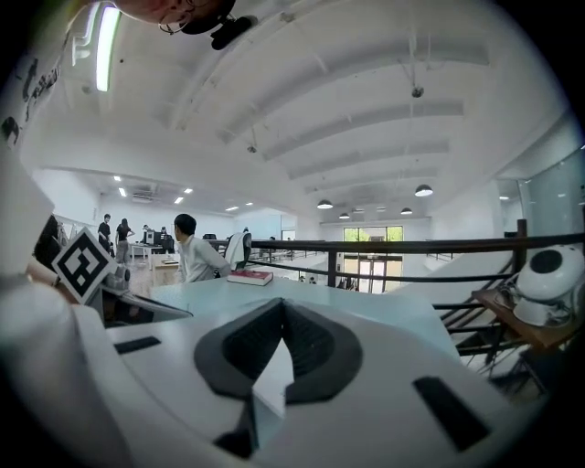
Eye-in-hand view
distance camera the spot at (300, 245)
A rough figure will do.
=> 1.1 m
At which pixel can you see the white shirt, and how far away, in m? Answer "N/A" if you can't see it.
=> (194, 257), 1.0 m
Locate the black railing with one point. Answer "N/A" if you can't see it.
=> (410, 244)
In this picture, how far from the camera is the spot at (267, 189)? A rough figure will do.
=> 4.7 m
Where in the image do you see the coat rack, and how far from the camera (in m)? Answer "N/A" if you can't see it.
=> N/A
